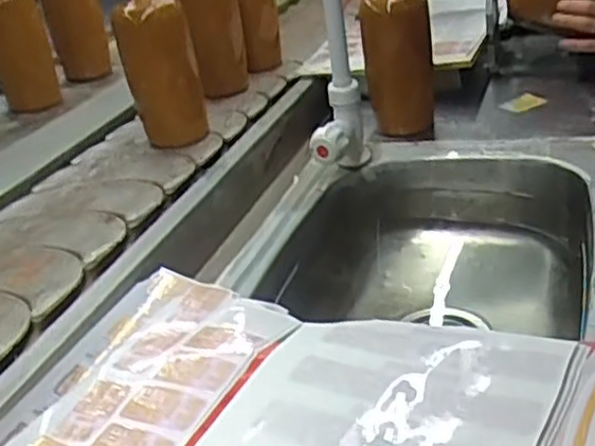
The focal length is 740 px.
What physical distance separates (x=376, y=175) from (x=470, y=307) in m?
0.228

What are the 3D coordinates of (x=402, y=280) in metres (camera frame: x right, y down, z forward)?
(0.116, 0.063, 0.802)

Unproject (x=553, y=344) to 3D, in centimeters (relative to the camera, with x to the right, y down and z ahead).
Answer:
(17.9, 8.5, 49.7)

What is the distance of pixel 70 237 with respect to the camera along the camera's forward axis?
74.1 cm

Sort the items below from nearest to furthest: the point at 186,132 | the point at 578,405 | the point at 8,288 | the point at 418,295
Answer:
the point at 578,405 → the point at 8,288 → the point at 418,295 → the point at 186,132

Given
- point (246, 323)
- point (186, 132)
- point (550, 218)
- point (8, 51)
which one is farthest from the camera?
point (8, 51)

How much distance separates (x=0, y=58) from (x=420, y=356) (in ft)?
2.816

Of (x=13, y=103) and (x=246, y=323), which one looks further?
(x=13, y=103)

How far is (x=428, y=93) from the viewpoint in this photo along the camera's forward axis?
1.032 meters

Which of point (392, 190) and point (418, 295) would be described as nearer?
point (418, 295)

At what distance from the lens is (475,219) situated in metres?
0.899

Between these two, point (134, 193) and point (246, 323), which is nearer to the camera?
point (246, 323)

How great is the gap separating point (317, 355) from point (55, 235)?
34.3 cm

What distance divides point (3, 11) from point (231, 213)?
1.624ft

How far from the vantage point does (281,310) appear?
2.028ft

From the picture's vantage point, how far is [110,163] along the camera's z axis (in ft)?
2.973

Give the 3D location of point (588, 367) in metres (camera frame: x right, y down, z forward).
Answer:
(0.195, 0.096, 0.473)

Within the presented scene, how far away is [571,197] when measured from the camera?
0.795 metres

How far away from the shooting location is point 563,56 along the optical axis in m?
1.068

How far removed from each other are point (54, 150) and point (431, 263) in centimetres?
48.1

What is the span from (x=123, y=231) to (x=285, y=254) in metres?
0.212

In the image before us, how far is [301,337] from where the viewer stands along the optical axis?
0.565 m

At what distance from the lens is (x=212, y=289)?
2.154 feet
